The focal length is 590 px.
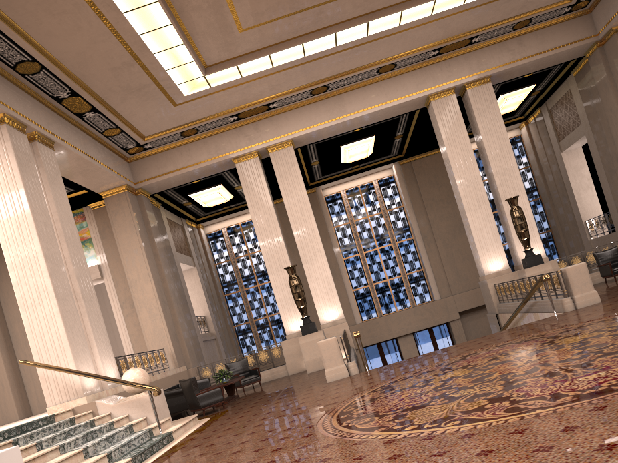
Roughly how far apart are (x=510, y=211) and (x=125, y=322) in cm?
1129

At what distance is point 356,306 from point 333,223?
3.58 metres

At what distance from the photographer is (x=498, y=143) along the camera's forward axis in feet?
55.0

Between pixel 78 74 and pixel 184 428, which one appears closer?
pixel 184 428

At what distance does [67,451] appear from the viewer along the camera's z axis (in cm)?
765

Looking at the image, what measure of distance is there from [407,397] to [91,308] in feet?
24.3

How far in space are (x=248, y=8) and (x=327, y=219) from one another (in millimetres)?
12259

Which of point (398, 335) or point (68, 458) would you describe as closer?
point (68, 458)

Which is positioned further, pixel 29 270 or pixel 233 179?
pixel 233 179

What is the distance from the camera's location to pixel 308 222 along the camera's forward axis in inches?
662

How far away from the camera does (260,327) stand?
23.8 m

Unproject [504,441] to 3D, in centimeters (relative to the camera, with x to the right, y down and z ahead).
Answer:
(132, 141, 380)

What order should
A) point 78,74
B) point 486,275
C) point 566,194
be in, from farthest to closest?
point 566,194
point 486,275
point 78,74

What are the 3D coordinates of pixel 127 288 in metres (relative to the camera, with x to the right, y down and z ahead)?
(-5.21, 1.65, 16.90)

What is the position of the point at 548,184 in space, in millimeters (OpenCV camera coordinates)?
(9220, -1785, 23068)

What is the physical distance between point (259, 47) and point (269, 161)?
16.5ft

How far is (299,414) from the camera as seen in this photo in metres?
7.89

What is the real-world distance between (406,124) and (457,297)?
23.2ft

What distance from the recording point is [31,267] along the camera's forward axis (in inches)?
413

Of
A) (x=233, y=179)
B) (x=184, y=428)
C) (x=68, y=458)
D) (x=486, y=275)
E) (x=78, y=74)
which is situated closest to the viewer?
(x=68, y=458)

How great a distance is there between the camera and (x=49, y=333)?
1030 cm

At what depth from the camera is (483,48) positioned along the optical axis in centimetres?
1698

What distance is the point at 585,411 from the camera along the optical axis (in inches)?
156
